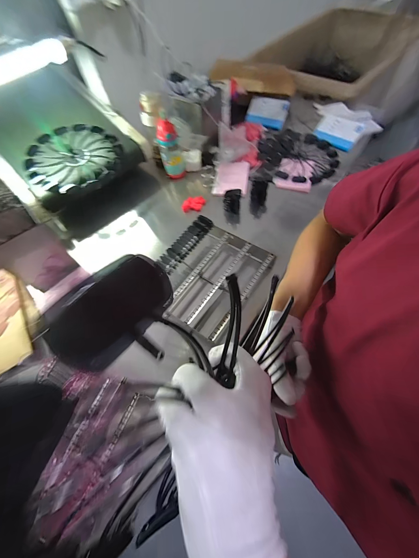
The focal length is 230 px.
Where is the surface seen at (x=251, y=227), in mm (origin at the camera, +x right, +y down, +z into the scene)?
(293, -356, 1595)

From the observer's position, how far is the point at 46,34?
0.713 metres

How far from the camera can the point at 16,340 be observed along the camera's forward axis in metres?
0.632

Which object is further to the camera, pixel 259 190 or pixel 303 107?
pixel 303 107

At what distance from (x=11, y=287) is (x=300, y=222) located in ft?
5.238

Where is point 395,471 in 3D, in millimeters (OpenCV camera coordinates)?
(172, 178, 211)

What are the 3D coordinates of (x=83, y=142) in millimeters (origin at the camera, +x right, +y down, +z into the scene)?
(-467, -507, 851)

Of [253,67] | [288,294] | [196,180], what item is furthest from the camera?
[253,67]

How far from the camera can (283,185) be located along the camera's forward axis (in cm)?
88.0

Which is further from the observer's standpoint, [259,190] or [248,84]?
[248,84]

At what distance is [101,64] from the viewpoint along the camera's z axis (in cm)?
84.6

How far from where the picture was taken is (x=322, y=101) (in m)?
1.136

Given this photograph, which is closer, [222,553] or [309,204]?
[222,553]

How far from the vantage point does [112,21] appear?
78.9 cm

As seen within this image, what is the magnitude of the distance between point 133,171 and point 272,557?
1083 mm

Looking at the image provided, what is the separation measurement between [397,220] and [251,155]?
84.7 centimetres

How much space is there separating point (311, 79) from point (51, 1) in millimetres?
1115

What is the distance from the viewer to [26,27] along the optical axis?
2.245 feet

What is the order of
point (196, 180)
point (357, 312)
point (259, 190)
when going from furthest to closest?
point (196, 180), point (259, 190), point (357, 312)

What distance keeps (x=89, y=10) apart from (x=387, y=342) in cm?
116.3

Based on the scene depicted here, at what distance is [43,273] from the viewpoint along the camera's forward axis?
0.701m

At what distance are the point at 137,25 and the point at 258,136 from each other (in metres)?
0.597

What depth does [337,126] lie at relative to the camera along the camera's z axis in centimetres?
98.0
